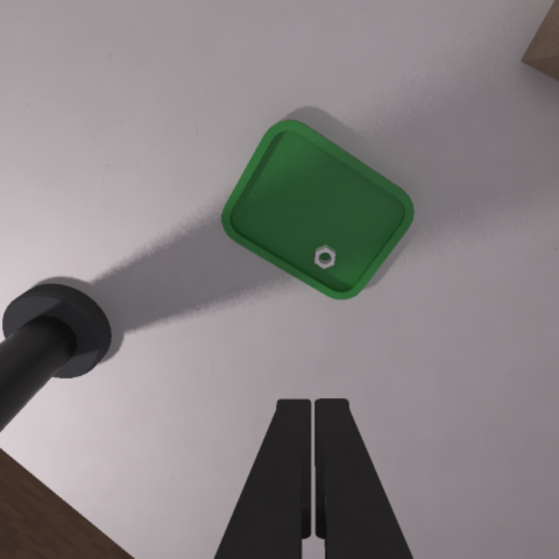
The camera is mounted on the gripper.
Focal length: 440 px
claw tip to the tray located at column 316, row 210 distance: 25.3 centimetres
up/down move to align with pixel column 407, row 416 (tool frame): 21.6 centimetres down
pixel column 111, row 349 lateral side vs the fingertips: left
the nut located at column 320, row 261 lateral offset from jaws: 0.7 centimetres right
